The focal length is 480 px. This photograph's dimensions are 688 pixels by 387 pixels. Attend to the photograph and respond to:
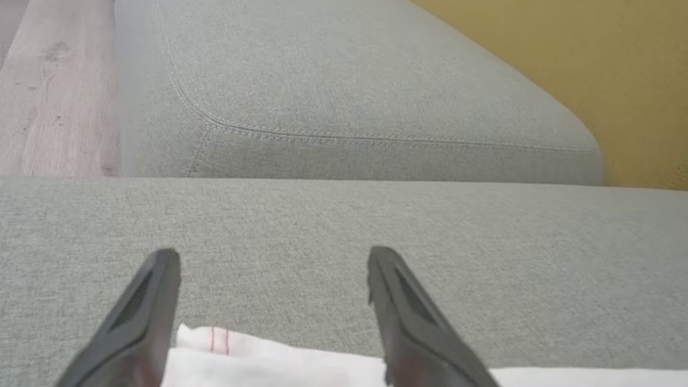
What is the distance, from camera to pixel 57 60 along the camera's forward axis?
1.149m

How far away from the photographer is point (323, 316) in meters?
0.193

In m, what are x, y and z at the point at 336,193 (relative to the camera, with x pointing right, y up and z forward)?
(-0.005, 0.000, 0.304)

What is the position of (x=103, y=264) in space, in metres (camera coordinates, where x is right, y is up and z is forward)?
(-0.099, -0.029, 0.184)

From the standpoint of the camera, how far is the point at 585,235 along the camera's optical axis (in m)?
0.328

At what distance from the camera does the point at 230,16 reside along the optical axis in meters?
0.580

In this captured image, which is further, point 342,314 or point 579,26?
point 579,26

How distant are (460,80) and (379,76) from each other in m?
0.118

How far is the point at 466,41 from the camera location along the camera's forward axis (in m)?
0.818

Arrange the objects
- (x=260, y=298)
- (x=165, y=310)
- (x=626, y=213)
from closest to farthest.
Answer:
(x=165, y=310) → (x=260, y=298) → (x=626, y=213)

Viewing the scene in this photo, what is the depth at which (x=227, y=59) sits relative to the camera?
1.599 feet

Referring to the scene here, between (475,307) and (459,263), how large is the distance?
3.3 cm

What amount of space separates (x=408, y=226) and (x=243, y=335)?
0.135 meters

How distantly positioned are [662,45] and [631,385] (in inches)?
23.39

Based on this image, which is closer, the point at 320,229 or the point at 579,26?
the point at 320,229

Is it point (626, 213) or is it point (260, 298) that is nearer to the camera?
point (260, 298)

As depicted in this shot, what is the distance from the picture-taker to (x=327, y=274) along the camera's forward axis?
0.218 meters

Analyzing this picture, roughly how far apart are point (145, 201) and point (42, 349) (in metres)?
0.103

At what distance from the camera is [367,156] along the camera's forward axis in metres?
0.470

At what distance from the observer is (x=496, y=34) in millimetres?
883

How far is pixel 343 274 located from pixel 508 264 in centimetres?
9.8

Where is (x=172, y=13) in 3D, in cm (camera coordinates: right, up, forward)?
(-21.7, 23.0, 59.3)

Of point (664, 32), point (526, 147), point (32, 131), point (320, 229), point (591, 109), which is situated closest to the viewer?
point (320, 229)
